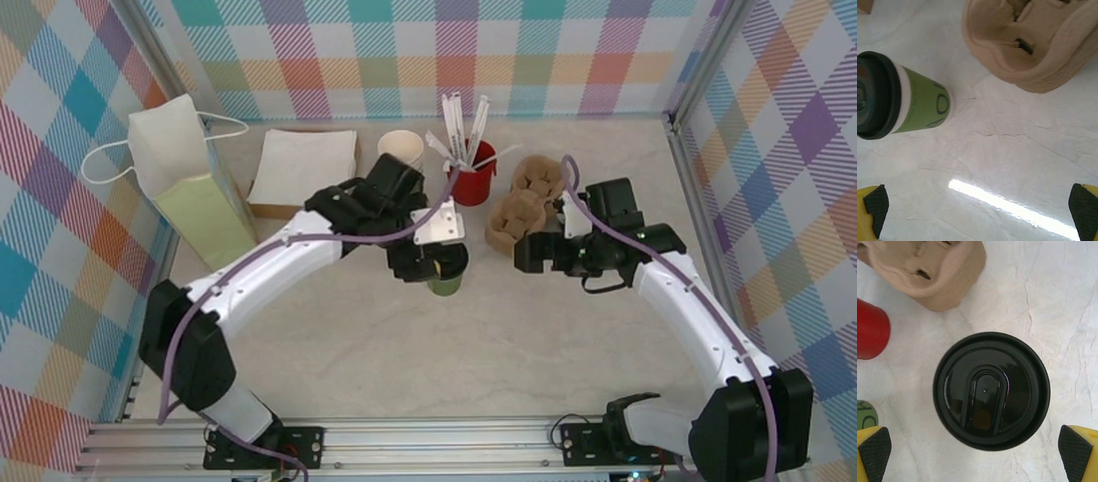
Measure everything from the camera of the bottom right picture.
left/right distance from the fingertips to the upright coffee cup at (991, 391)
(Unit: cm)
1.3 cm to the right

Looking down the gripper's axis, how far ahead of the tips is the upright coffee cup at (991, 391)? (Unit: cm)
4.9 cm

